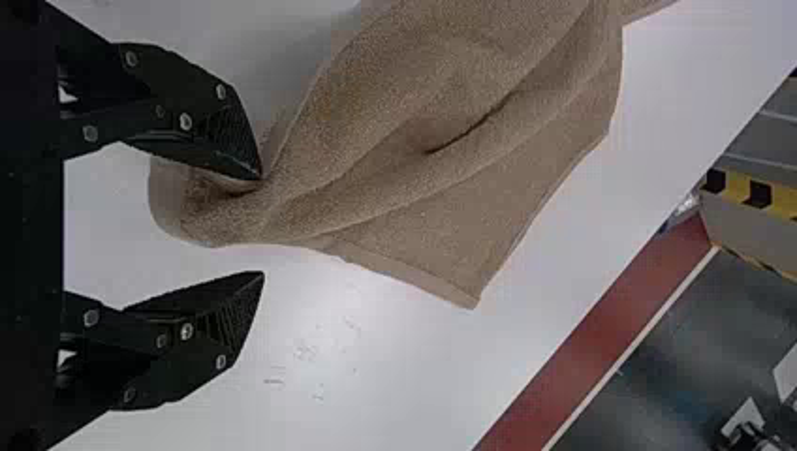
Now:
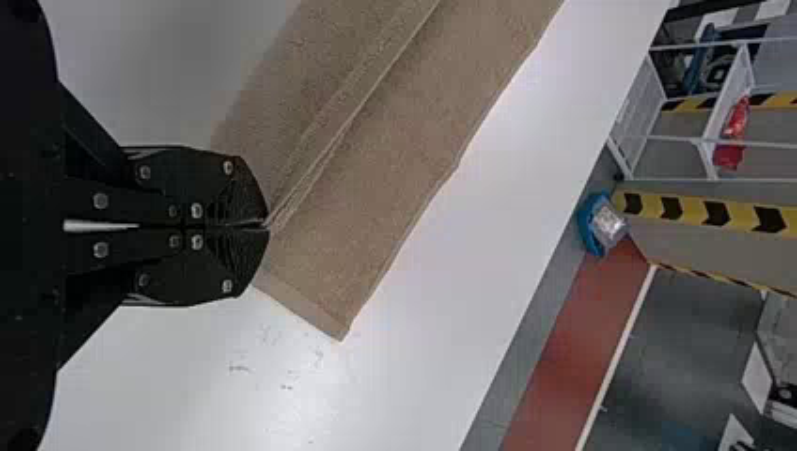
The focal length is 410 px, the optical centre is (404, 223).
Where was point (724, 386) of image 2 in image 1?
[752, 370]
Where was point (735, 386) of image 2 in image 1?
[764, 372]
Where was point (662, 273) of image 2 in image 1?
[723, 256]
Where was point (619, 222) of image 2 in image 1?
[691, 200]
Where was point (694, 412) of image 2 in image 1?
[712, 389]
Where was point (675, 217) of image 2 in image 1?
[760, 205]
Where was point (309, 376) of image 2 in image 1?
[340, 389]
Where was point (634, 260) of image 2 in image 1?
[698, 239]
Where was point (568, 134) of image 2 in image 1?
[672, 154]
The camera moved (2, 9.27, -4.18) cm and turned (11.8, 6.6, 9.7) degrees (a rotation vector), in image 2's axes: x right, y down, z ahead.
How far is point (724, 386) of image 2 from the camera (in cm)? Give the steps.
Same point in image 1: (752, 370)
Lens distortion: small
Without the rotation = (752, 370) rotated by (-11.8, -6.6, -9.7) degrees = (727, 396)
Shift in y = 396 - 386 = 10 px
Pixels from centre = 396 - 223 = 173 px
Depth = (focal length · move down - pixels from centre · move ahead) / shift = (410 · 9.27 - 173 · (-4.18)) / 10 = (3800.7 - (-723.14)) / 10 = 4523.84 / 10 = 452.4 cm
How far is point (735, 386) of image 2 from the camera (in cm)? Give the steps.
Same point in image 1: (764, 372)
Lens distortion: small
Without the rotation = (764, 372) rotated by (-11.8, -6.6, -9.7) degrees = (738, 395)
Shift in y = 395 - 386 = 9 px, too small to triangulate
Estimated depth ≈ 486.9 cm
